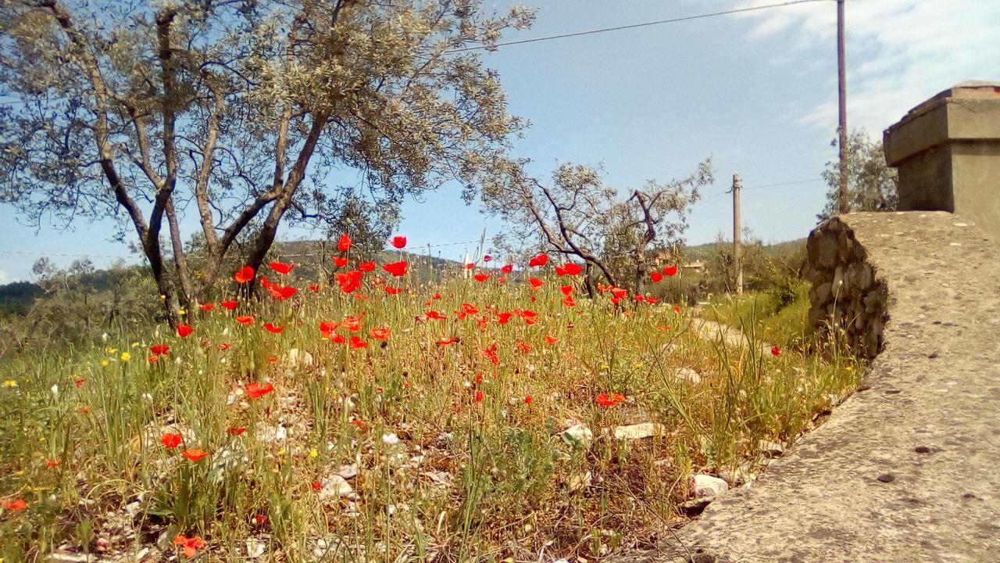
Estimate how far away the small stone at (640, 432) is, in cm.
289.5
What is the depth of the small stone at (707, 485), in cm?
243.9
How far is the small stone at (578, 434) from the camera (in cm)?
265.4
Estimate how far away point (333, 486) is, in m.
2.447
